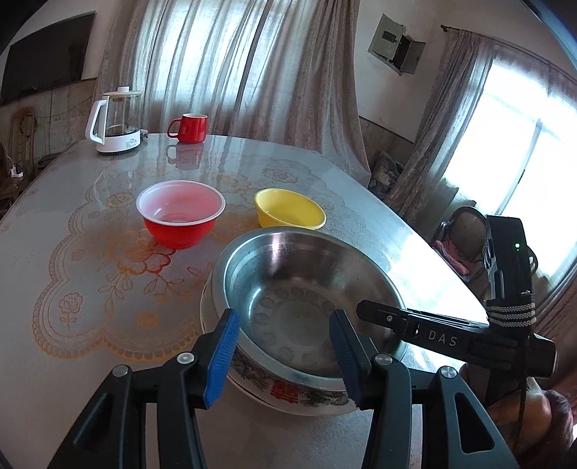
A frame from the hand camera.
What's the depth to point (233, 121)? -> 1.647 meters.
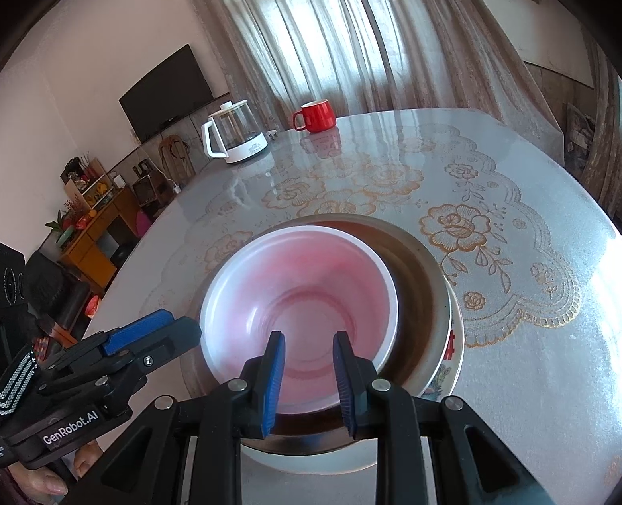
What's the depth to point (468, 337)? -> 0.158 meters.
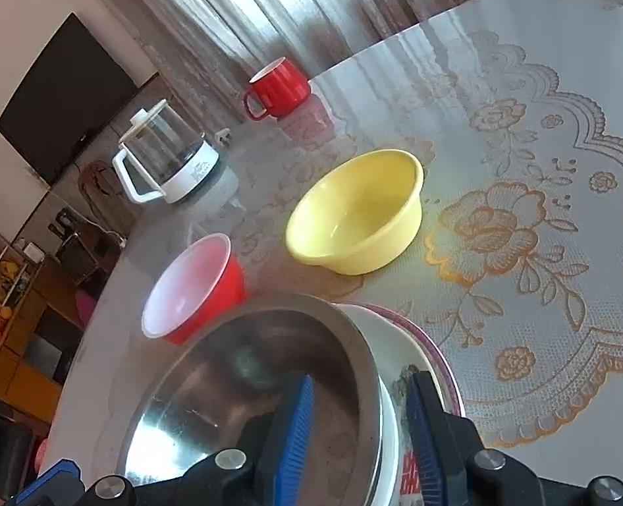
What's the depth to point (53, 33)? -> 1.625 meters.
